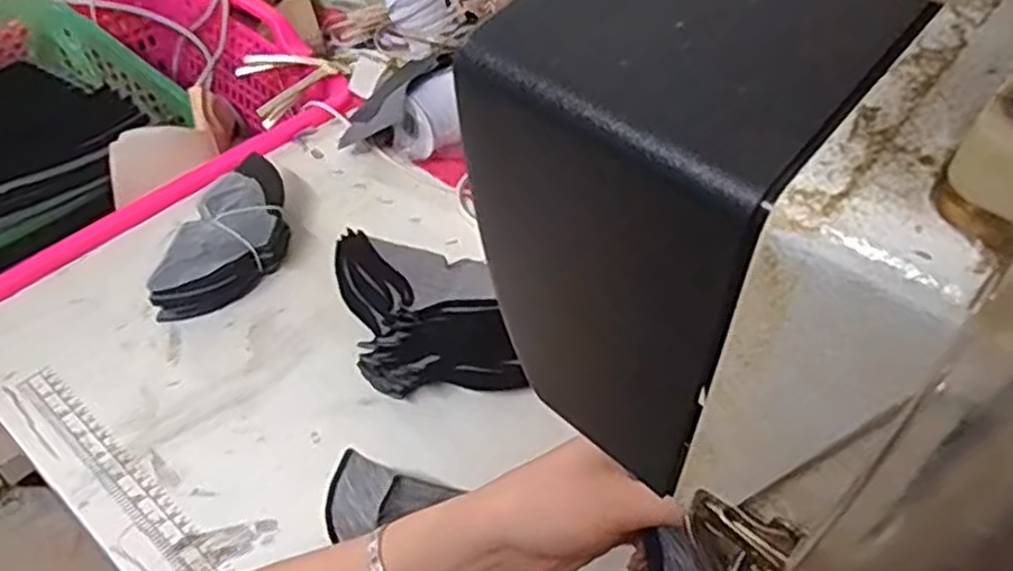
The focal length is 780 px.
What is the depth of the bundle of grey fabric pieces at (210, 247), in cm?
67.3
